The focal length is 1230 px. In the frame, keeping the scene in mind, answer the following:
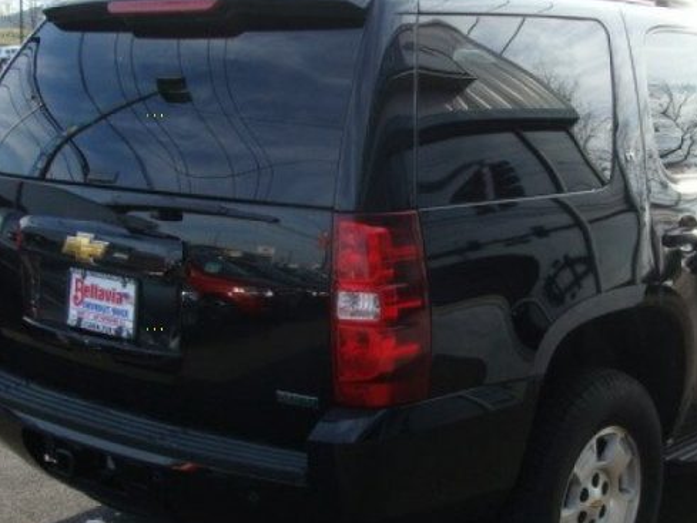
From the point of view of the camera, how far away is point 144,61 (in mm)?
3492

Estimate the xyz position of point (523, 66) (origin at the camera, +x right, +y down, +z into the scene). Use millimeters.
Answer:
(498, -555, 3460)

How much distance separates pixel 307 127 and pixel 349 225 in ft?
0.99

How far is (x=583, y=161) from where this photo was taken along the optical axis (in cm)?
355

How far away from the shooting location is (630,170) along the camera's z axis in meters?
3.69

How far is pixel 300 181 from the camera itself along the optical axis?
3.06 meters

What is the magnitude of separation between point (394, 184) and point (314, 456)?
0.69m

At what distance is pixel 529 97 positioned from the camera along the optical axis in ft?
11.2

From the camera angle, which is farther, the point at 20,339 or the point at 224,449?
the point at 20,339

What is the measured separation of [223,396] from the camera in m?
3.21

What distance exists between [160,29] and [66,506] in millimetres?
1974

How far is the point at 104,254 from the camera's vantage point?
3.38 m

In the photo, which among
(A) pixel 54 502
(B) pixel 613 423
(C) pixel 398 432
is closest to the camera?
(C) pixel 398 432

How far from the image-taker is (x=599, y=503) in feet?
11.9

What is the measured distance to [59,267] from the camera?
11.6ft

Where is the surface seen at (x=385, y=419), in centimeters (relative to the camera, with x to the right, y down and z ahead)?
(9, 38, 296)

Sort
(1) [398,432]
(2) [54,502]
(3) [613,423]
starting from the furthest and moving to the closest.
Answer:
(2) [54,502]
(3) [613,423]
(1) [398,432]

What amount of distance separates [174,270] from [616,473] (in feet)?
4.84

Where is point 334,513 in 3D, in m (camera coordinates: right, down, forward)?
(-0.03, 0.61, 2.97)

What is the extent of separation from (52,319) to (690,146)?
2.13m

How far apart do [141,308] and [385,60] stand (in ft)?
3.05

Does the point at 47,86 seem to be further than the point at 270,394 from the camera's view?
Yes
